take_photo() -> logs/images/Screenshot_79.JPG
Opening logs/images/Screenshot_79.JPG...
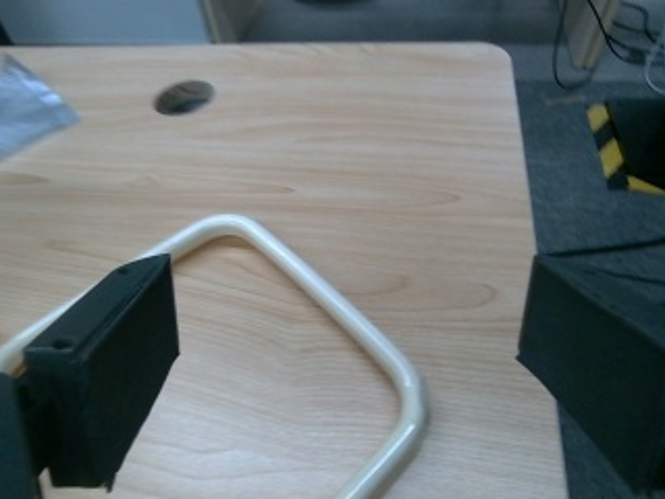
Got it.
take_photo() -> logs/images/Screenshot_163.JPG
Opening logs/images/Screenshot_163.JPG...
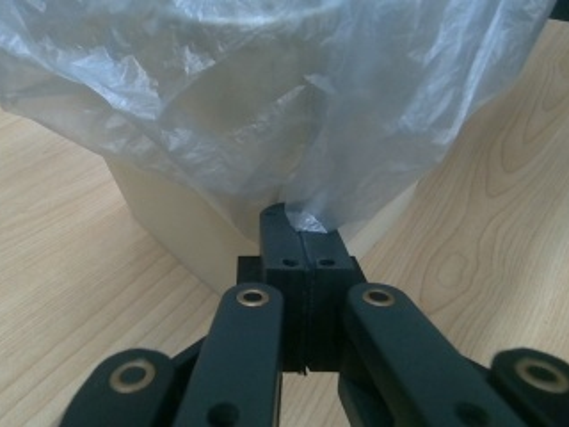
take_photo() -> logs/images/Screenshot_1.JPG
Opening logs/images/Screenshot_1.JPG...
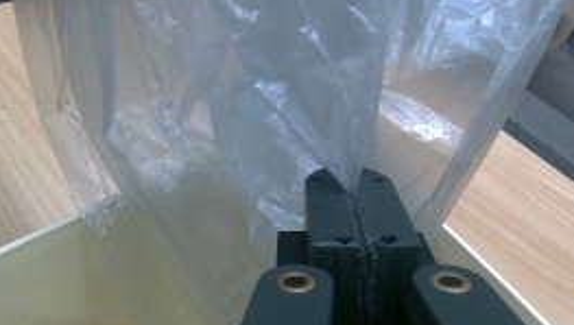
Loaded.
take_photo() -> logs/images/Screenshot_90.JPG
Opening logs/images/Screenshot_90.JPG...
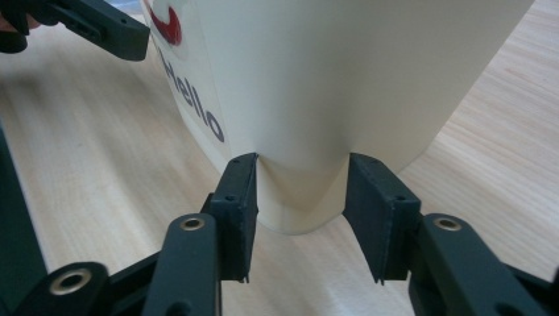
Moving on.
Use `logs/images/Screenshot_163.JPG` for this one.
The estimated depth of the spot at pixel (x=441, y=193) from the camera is 0.250 meters.
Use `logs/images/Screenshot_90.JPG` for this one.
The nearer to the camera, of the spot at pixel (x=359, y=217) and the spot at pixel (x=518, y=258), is the spot at pixel (x=359, y=217).
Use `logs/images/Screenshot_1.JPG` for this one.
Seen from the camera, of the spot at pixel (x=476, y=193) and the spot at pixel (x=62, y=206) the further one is the spot at pixel (x=476, y=193).
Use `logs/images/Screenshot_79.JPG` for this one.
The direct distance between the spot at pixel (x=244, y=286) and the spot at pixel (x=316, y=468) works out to 0.097 meters.
